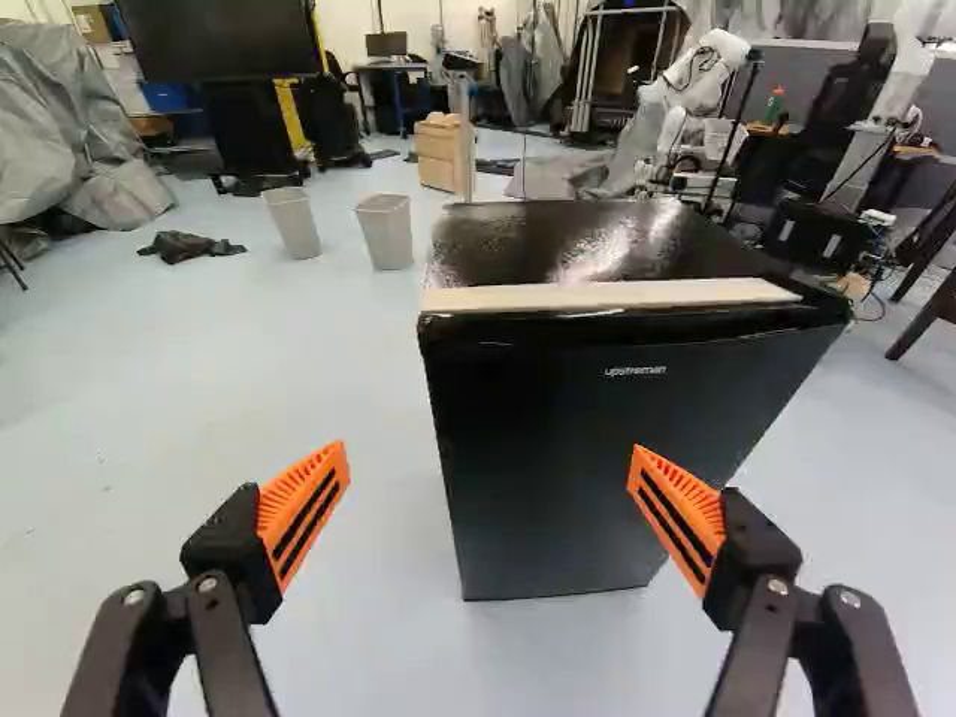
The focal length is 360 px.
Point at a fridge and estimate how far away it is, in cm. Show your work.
Pixel: (596, 433)
Opposite edges: (431, 402), (795, 391)
Size in the image = sqrt((795 - 431)**2 + (402 - 391)**2) = 364 px
Real size ~ 46.1 cm
Distance = focal length * real size / size in the image = 360 * 46.1 / 364 = 45.6 cm
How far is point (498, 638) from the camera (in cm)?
79.8
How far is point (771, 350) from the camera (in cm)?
40.1
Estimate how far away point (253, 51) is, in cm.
278.0
